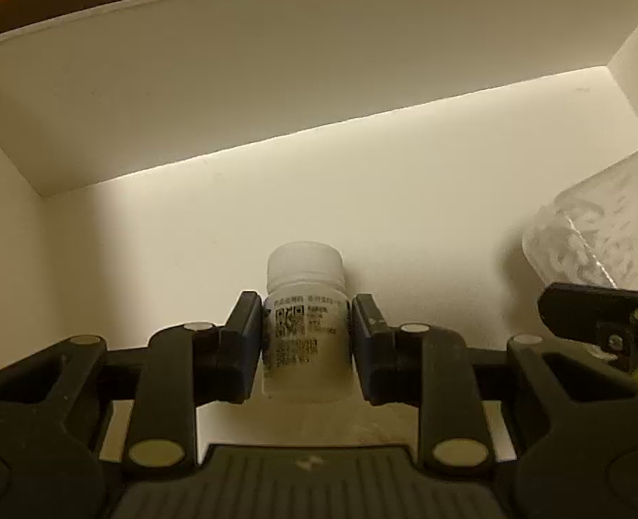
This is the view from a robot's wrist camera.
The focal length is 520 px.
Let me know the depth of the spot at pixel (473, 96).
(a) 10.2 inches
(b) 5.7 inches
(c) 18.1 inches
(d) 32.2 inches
(a)
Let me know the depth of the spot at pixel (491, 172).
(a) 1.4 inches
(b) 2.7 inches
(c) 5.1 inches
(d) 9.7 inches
(d)
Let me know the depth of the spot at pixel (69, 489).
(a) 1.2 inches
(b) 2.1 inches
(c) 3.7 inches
(b)
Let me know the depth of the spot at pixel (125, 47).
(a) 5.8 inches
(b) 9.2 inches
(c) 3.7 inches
(a)
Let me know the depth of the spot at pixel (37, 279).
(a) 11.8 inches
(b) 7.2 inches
(b)
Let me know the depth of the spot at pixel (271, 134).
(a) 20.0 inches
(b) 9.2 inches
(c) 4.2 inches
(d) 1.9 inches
(b)
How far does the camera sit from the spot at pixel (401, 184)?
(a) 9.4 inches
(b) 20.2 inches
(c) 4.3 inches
(a)
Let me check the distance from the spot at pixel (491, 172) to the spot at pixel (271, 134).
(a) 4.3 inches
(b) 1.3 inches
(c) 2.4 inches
(a)
